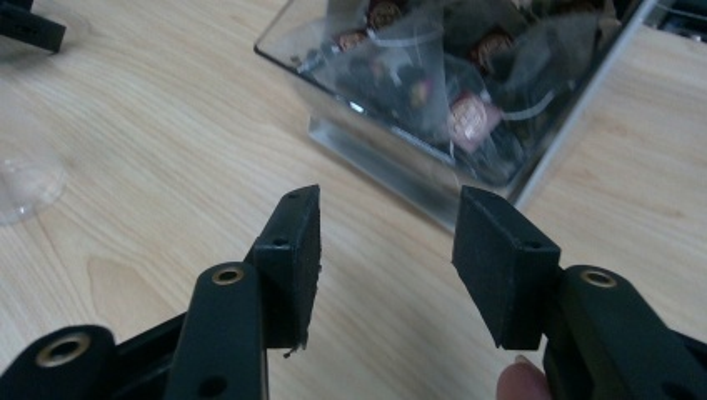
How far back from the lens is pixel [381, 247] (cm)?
Close to 19 cm.

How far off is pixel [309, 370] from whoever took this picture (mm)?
I'd estimate 150 mm.

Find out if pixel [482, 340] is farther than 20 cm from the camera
no

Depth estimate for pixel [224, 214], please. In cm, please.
20 cm, roughly.

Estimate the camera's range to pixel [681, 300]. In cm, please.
17 cm.

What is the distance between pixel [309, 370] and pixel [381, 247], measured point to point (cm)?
Estimated: 7 cm.

